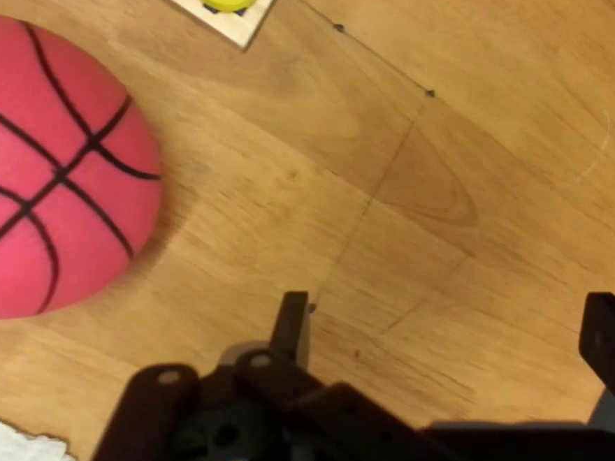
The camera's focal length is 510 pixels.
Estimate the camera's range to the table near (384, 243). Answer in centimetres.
32.1 centimetres from the camera.
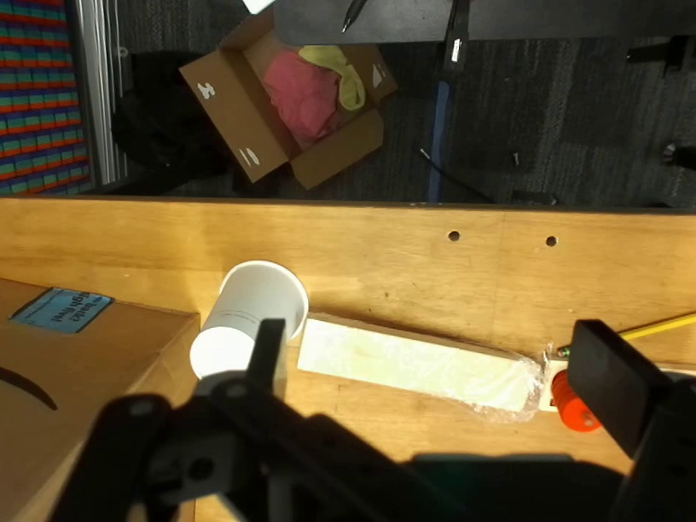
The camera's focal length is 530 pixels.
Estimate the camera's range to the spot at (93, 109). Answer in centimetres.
133.6 centimetres from the camera.
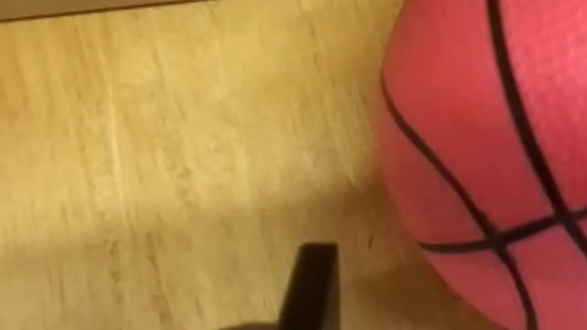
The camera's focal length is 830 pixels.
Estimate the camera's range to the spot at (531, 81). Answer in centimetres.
14.2 centimetres from the camera.
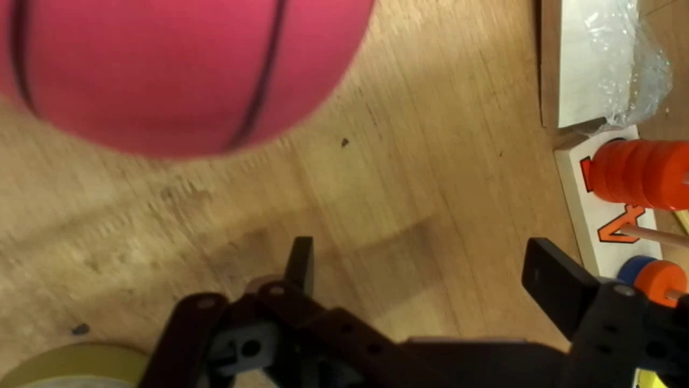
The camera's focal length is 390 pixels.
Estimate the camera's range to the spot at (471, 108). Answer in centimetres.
21.1 centimetres from the camera.
